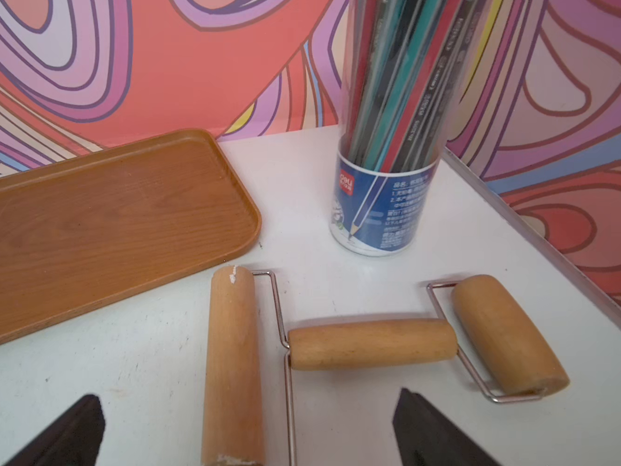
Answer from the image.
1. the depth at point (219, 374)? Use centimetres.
15.8 centimetres from the camera.
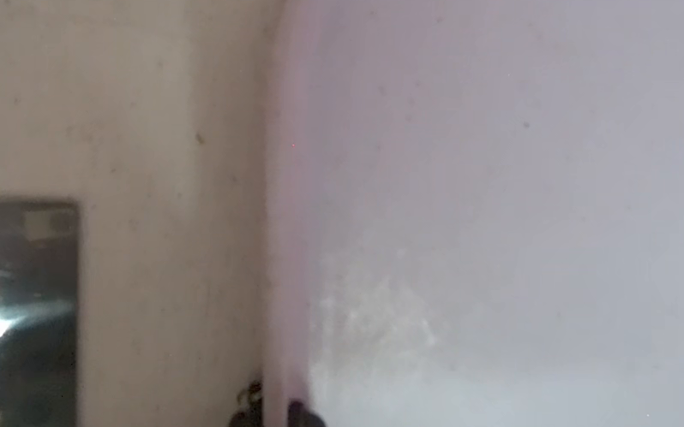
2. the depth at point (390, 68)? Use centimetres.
8.5 centimetres from the camera.
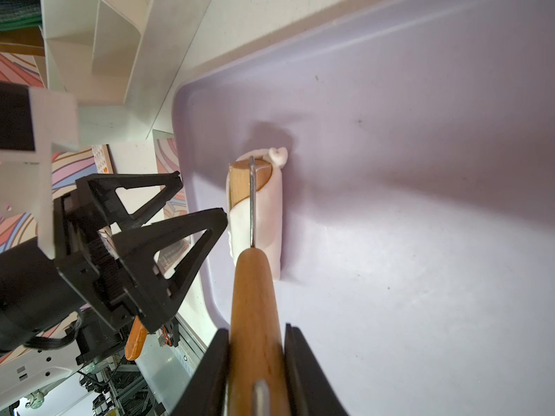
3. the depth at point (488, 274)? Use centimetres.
11.5 centimetres from the camera.
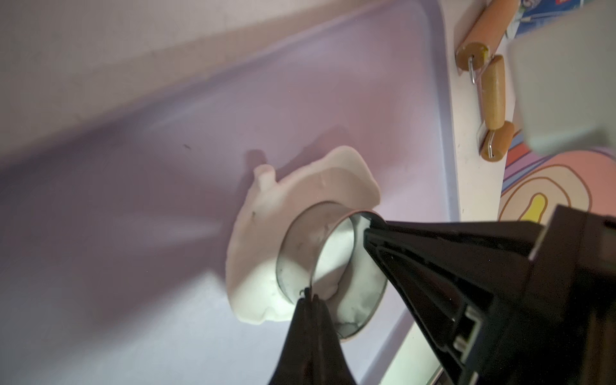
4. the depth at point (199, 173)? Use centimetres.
9.3 centimetres from the camera.
